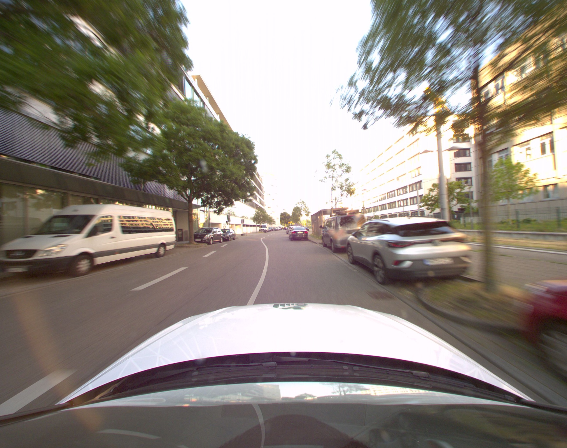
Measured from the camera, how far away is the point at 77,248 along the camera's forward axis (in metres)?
6.95

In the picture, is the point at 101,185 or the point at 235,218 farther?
the point at 235,218

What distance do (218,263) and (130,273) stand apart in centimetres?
299

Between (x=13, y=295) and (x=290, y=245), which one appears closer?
(x=13, y=295)

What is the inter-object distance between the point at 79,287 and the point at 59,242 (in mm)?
2122

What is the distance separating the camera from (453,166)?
46162mm

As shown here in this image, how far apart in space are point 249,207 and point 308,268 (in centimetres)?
5720

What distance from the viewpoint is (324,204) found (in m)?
17.1

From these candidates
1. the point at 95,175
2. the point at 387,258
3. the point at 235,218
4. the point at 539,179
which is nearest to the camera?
the point at 387,258

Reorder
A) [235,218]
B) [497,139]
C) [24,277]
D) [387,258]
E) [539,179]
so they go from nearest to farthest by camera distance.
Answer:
[497,139] → [387,258] → [24,277] → [539,179] → [235,218]

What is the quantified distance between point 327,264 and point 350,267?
0.90 m

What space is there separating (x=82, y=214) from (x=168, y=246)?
15.6 feet

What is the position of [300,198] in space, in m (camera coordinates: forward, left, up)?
(44.49, -2.80, 5.05)

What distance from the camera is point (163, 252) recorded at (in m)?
11.6

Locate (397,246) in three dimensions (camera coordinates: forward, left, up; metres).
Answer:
(4.64, -2.40, -0.52)

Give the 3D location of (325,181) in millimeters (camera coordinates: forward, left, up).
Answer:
(16122, -2889, 3079)

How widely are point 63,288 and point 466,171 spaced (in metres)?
61.8

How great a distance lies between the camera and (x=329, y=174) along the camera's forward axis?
1537cm

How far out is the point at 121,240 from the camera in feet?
28.7

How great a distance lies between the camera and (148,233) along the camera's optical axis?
10.4 m

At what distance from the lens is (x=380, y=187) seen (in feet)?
227

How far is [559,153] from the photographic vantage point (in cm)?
2104

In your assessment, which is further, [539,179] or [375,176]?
[375,176]
